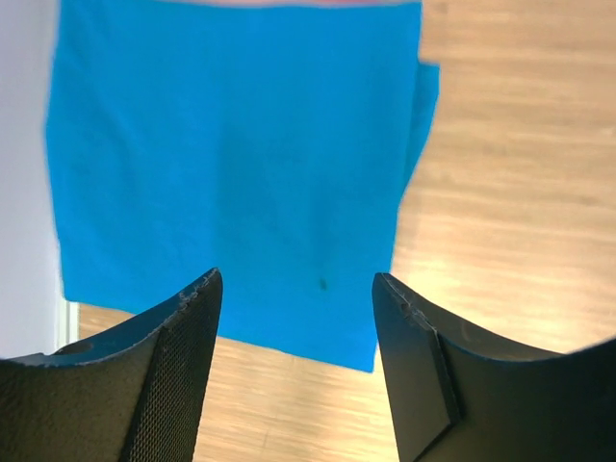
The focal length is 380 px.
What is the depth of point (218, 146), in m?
0.226
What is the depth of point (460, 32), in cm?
24.8
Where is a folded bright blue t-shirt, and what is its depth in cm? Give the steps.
Location: (242, 155)
Edge pixels: (45, 144), (406, 187)
Size in the image = sqrt((406 - 45)^2 + (187 - 144)^2) = 364 px
Physical size ≈ 23.1 cm
Depth = focal length * physical size / size in the image = 380 * 23.1 / 364 = 24.1 cm
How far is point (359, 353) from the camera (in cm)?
22.6
